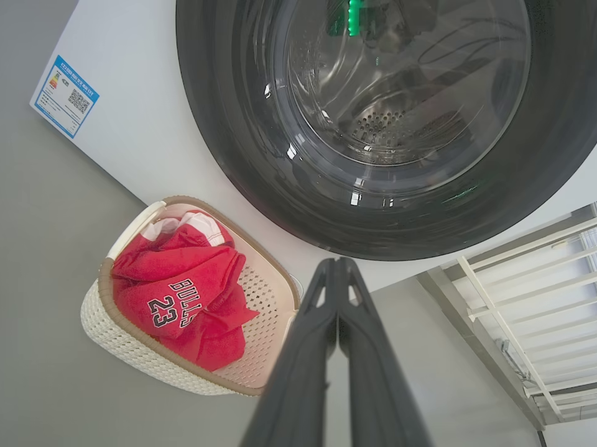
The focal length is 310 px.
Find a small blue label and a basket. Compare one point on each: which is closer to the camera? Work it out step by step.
Small blue label: at (66, 100), depth ≈ 43.4 cm
Basket: at (265, 281), depth ≈ 56.4 cm
Compare the depths: 43.4 < 56.4
Answer: small blue label
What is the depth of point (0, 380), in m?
0.32
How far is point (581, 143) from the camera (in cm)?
33.5
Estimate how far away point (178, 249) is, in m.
0.42
